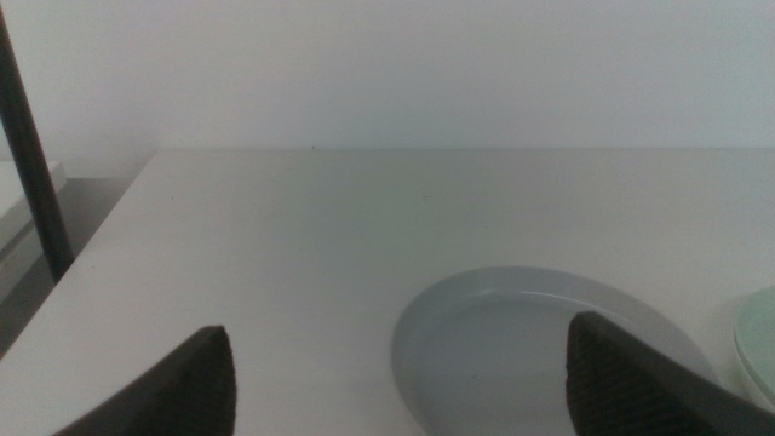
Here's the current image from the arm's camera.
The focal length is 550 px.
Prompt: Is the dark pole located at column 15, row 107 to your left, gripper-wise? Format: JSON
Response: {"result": true}

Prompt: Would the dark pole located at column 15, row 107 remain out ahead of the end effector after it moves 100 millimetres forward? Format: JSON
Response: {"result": true}

